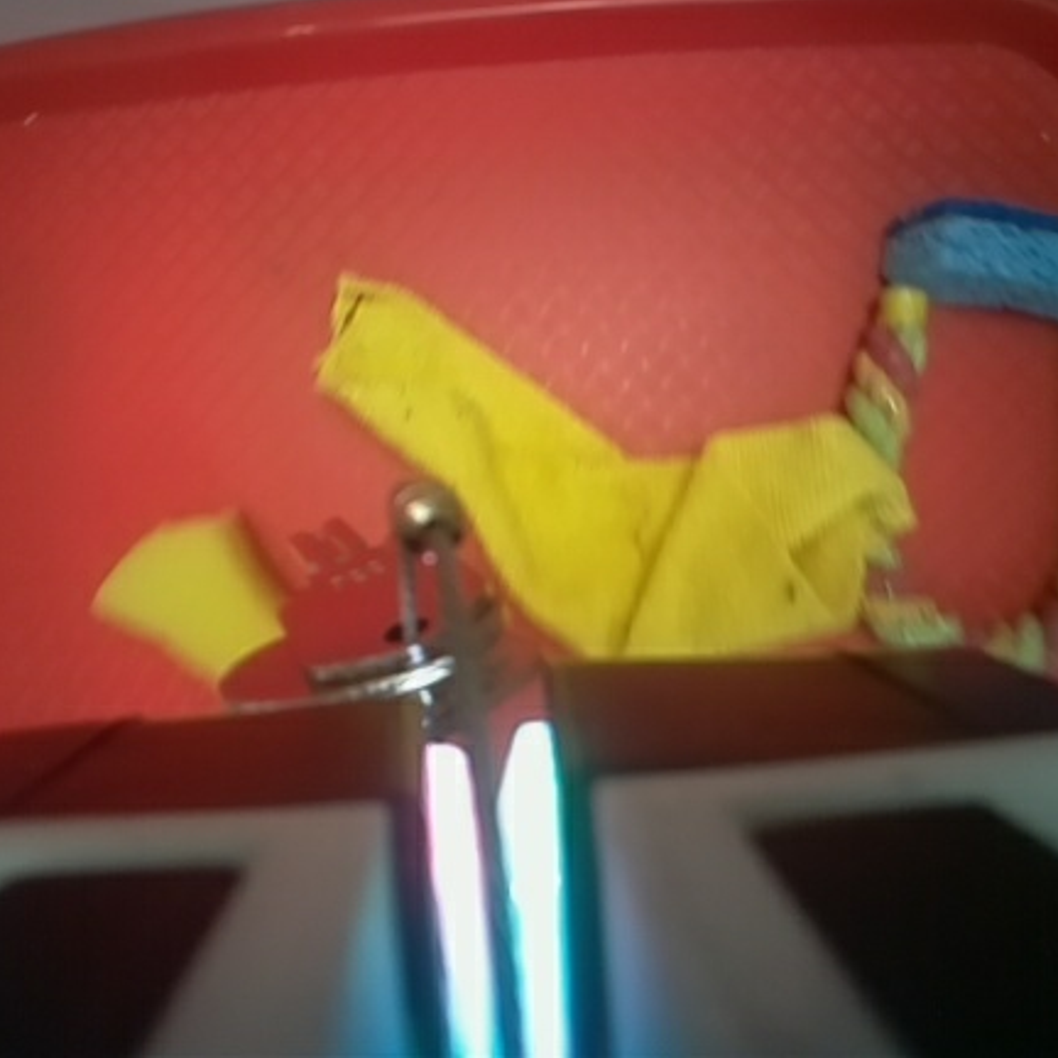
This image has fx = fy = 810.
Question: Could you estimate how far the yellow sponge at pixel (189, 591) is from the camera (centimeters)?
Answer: Depth: 21.9 cm.

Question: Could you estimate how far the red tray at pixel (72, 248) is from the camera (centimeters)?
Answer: Depth: 25.4 cm.

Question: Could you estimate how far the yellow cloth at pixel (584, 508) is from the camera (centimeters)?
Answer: Depth: 22.3 cm.

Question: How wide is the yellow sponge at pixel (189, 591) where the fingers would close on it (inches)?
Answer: 1.6 in wide.

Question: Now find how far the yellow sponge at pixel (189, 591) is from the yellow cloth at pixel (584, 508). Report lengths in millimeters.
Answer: Close to 110 mm.

